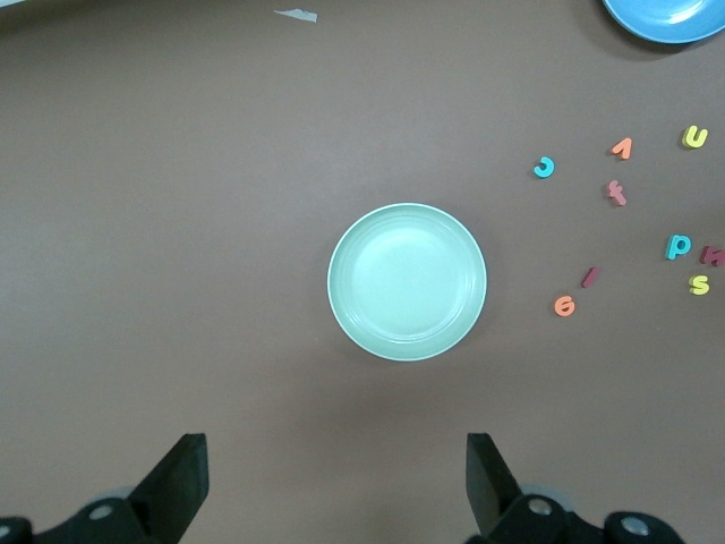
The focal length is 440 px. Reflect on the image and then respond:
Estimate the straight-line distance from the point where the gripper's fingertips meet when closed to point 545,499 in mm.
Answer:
80

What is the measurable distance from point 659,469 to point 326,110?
2.116 ft

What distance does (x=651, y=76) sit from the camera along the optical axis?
538 millimetres

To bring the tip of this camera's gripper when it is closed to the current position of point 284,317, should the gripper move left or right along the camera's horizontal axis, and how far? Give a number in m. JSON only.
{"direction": "left", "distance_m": 0.096}

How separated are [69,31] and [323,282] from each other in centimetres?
45.0

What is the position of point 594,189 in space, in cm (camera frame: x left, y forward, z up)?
(-28.9, 55.3, 11.1)

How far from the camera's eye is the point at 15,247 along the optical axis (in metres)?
0.576

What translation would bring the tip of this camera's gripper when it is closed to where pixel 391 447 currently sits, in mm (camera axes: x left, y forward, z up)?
(-44, 425, -166)

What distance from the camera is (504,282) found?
56.6 cm

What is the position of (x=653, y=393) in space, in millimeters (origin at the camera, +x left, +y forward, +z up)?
(-379, 574, -154)

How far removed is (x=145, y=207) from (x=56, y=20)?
0.835 feet

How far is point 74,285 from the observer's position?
0.579 metres

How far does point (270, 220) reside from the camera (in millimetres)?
566

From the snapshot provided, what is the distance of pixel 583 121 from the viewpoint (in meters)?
0.545

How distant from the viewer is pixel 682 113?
1.774ft

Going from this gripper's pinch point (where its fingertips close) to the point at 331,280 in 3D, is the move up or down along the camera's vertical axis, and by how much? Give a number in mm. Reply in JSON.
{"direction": "up", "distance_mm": 58}

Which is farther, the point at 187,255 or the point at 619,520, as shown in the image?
the point at 187,255

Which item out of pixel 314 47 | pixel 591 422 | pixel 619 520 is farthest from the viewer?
pixel 591 422

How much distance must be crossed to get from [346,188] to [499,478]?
47.7 cm

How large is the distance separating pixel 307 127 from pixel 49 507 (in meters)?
0.631

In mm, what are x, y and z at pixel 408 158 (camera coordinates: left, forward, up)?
(-54, 555, 150)

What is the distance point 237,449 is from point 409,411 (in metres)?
0.239

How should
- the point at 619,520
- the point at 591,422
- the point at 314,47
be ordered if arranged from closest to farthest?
1. the point at 619,520
2. the point at 314,47
3. the point at 591,422

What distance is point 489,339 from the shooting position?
57.3 cm

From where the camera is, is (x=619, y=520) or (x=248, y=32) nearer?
(x=619, y=520)

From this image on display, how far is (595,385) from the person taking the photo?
57.5 cm
